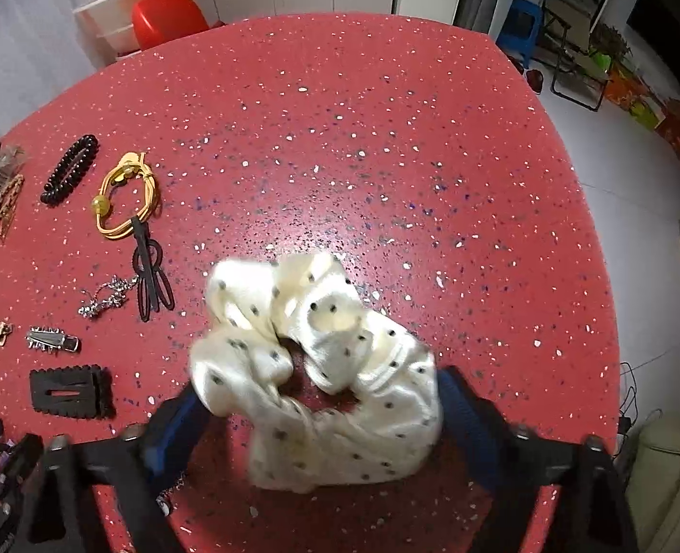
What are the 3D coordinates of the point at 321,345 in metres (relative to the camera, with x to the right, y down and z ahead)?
(-0.005, 0.020, 0.086)

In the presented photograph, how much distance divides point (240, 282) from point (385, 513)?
11.5 cm

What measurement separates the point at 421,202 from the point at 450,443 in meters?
0.115

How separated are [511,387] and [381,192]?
11.5cm

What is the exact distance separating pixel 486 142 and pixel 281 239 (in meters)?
0.143

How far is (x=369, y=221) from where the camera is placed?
13.9cm

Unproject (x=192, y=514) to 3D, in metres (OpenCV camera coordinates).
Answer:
(-0.069, 0.113, 0.093)

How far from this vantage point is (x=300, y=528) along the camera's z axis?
0.312ft

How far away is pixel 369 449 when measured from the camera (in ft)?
0.289

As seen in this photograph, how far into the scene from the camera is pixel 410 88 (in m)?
0.173

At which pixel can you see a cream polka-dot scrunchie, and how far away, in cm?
(314,371), 9.1 cm

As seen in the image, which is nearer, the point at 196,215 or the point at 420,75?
the point at 196,215

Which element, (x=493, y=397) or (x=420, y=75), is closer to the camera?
(x=493, y=397)

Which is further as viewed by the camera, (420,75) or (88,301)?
(420,75)

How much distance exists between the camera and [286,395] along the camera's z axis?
0.377 feet

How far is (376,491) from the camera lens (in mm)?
102

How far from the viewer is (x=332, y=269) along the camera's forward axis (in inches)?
3.94

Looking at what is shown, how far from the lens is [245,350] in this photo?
8.6cm
